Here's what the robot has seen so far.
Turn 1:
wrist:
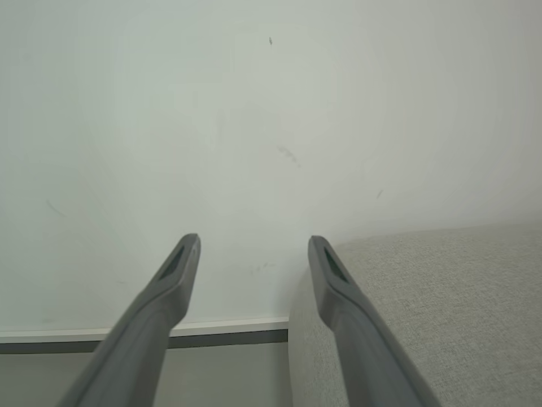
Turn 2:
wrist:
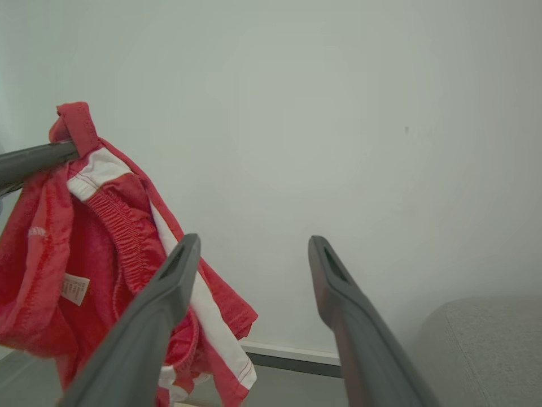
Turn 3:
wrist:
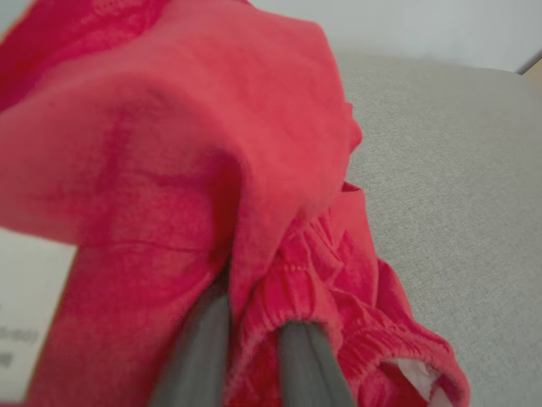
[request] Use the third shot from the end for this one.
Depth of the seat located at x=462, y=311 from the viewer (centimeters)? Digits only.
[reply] 23.1
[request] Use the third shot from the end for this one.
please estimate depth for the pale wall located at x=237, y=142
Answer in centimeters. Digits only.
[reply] 45.5
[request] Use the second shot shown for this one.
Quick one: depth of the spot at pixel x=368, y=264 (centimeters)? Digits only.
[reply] 59.4
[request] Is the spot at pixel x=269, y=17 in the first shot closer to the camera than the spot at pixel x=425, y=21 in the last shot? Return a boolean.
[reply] True
